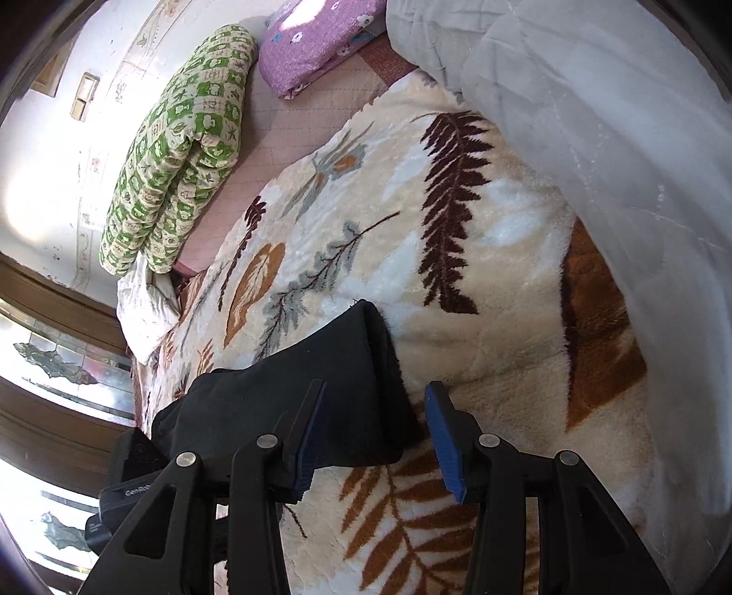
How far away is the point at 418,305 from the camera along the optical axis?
0.179 meters

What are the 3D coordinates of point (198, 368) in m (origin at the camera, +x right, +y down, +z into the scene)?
(-0.314, 0.094, 0.431)

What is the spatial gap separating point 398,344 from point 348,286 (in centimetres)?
7.4

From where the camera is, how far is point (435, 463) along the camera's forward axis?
0.135m

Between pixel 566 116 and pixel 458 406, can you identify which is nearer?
pixel 566 116

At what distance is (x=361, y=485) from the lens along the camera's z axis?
0.511ft

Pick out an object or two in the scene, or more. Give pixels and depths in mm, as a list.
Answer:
- leaf-patterned blanket (481, 366): 140 mm
- black pants (293, 393): 208 mm

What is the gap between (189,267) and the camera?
624 mm

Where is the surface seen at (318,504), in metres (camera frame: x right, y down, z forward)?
(-0.040, 0.137, 0.170)

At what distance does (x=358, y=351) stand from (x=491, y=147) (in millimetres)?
183

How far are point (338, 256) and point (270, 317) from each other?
11.1 cm

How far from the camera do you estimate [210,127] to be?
0.274 m

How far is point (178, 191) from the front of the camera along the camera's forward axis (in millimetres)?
385

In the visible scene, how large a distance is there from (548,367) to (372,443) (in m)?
0.100

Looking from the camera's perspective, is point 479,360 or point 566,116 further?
point 479,360

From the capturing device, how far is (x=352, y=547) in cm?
13.6

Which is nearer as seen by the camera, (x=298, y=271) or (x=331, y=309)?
(x=331, y=309)

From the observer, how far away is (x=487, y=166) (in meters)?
0.177
